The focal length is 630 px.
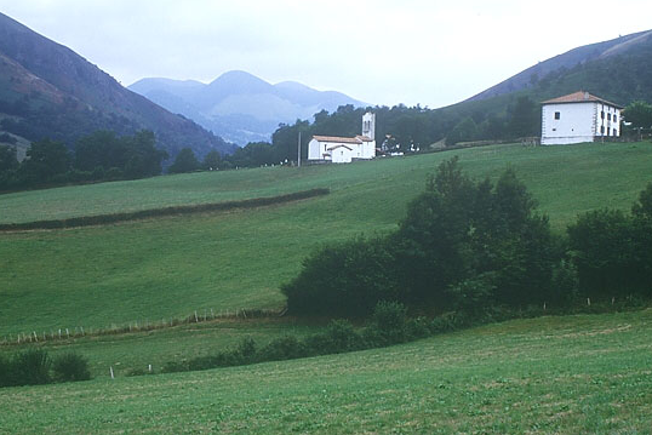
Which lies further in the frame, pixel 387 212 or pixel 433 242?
pixel 387 212

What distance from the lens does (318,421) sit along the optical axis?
1674 centimetres

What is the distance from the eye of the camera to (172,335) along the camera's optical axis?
4578cm

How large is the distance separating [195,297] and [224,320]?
7.42 metres

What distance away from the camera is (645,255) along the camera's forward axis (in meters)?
43.8

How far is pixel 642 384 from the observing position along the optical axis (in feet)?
55.2

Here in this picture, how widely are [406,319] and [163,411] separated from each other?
24839 mm

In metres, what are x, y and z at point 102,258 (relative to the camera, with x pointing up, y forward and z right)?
(-4.50, 67.93, -24.21)

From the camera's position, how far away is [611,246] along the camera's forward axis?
44.5 metres

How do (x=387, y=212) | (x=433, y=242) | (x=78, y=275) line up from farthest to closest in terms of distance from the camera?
(x=387, y=212)
(x=78, y=275)
(x=433, y=242)

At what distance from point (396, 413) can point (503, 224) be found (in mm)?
35248

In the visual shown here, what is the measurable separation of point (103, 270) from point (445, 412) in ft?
179

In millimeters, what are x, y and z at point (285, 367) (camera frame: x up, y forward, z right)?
(-8000, 33124, -2159)

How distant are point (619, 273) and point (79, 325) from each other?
41.0 m

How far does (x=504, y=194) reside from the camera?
50972 mm

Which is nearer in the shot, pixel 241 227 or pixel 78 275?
pixel 78 275

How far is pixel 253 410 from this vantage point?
1960 centimetres

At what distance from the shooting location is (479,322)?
4270 centimetres

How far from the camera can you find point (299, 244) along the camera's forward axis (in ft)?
221

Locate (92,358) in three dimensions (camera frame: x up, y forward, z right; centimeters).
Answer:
(-915, 4052, -1515)

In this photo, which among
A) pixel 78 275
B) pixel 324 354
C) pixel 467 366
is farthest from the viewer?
pixel 78 275

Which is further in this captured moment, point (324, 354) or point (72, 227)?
point (72, 227)

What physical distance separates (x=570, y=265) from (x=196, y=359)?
26106 millimetres
